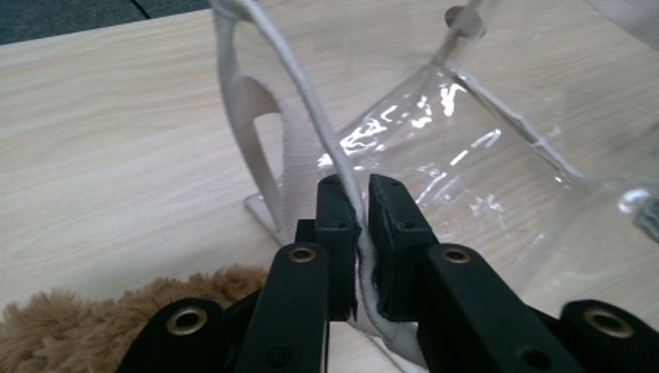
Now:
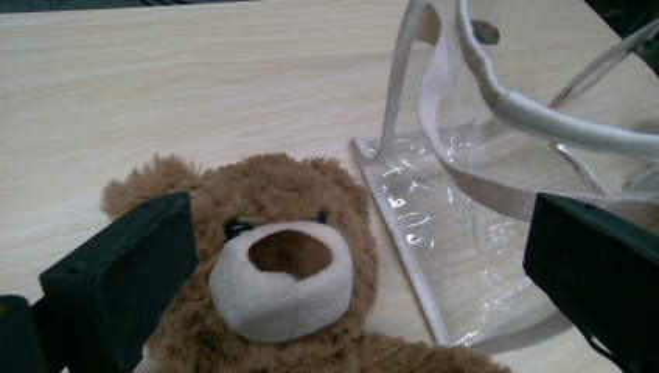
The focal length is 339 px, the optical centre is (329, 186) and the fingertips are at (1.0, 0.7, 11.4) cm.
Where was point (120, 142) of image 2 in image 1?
[19, 228]
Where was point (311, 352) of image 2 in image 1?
out of view
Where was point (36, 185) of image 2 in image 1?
out of view
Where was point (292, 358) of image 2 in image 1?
out of view
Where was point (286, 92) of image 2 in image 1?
[222, 136]
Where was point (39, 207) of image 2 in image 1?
out of view
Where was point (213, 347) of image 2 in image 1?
out of view
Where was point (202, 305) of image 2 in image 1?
out of view
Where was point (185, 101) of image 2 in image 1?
[99, 164]
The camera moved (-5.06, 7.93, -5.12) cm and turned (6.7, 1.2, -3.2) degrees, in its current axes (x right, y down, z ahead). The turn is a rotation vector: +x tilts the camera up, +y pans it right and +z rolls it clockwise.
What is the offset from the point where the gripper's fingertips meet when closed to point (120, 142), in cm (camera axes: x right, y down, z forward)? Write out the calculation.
In image 1: (19, 228)
Lens distortion: small
Corrected for the turn = (19, 228) rotated by (-6.7, -1.2, 3.2) degrees = (-3, 252)
Disparity in x = -3 - 120 = -123 px
Pixels from centre = -3 - 329 = -332 px
Depth = (focal length · move right - pixels from centre · move ahead) / disparity = (339 · (-5.06) - (-332) · (-5.12)) / (-123) = (-1715.34 - 1699.84) / (-123) = -3415.18 / (-123) = 27.8 cm
Right of the camera ≈ -17.3 cm
Down from the camera ≈ -3.7 cm
Offset = (right, down, depth) - fingertips = (-17.3, -3.7, 27.8) - (1.0, 0.7, 11.4) = (-18.3, -4.4, 16.4) cm
Would closing now pinch that exact spot? no
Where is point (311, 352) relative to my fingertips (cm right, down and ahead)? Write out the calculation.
In image 1: out of view, so can't triangulate
Depth ≈ 16.0 cm
Right of the camera = (x - centre x) · depth / focal length = (311 - 329) · 16.0 / 339 = -0.8 cm
Down from the camera = (y - centre y) · depth / focal length = (352 - 186) · 16.0 / 339 = 7.8 cm
Offset = (right, down, depth) - fingertips = (-0.8, 7.8, 16.0) - (1.0, 0.7, 11.4) = (-1.8, 7.1, 4.6) cm
Would closing now pinch that exact spot? no
